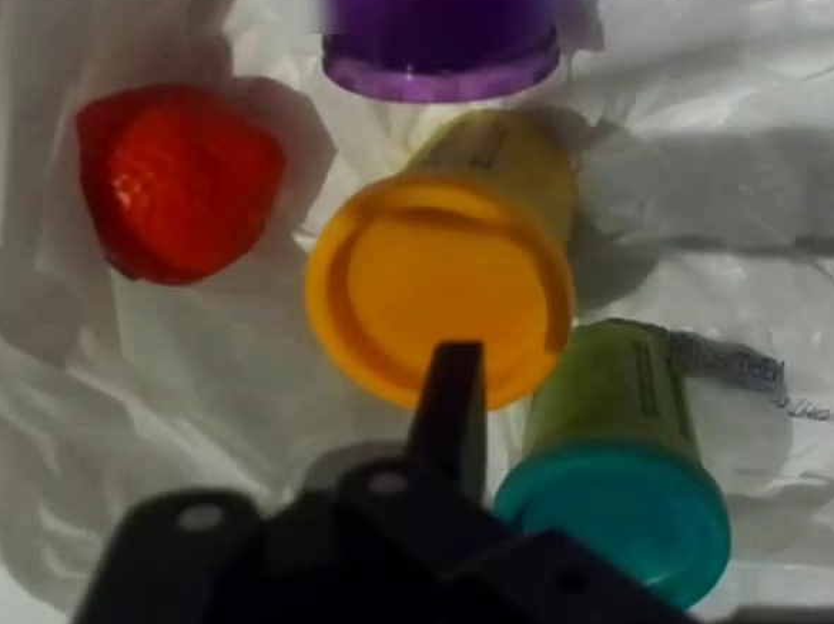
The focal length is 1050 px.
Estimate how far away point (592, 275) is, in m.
0.246
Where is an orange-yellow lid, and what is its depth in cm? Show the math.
Pixel: (436, 262)
Edge pixels: (305, 285), (572, 294)
Size in the image = √((572 − 305)² + (294 − 285)²) = 267 px
Real size ≈ 5.0 cm
Distance from the camera = focal length × real size ÷ size in the image = 1050 × 5.0 ÷ 267 = 19.7 cm
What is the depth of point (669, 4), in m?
0.212
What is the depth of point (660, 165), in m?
0.231
